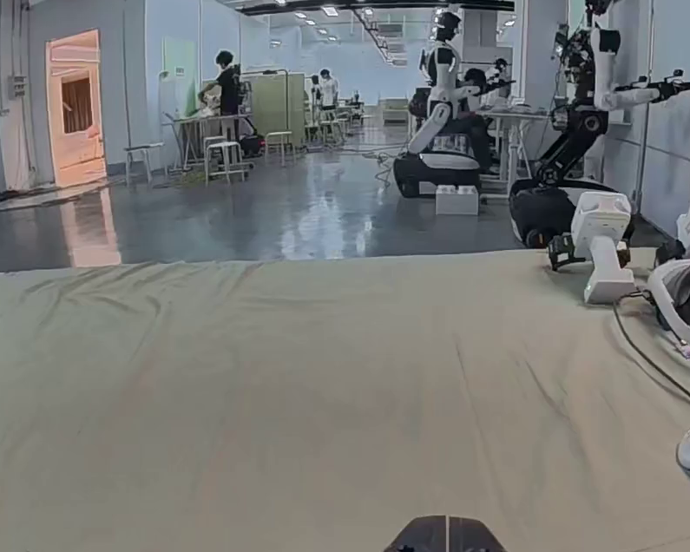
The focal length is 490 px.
> I need to know which of the point at (377, 215) and the point at (223, 23) is farther from the camera.
Options: the point at (377, 215) | the point at (223, 23)
the point at (223, 23)
> Say the depth of the point at (463, 100).
Options: 12.8 ft | 6.0 ft
12.8 ft
> depth from camera for the point at (597, 69)
Options: 3.5 ft | 7.0 ft
7.0 ft
